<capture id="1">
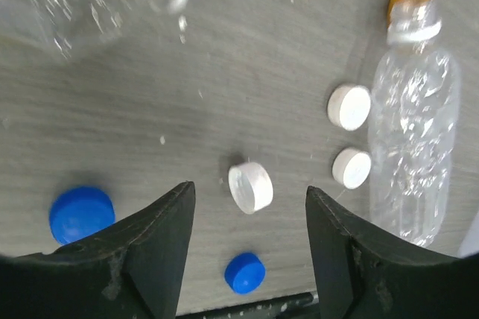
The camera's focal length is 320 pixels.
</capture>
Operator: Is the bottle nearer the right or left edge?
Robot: right
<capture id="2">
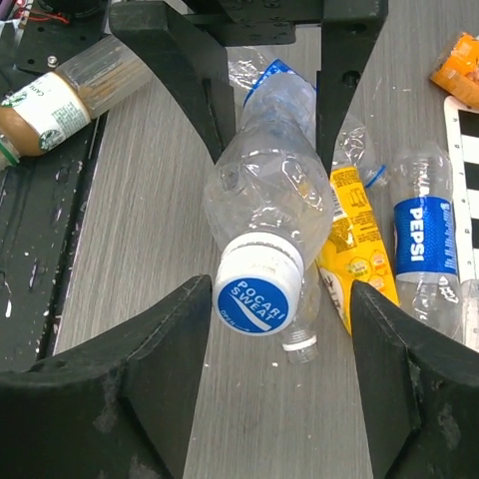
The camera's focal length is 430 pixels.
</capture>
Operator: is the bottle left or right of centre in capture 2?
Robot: left
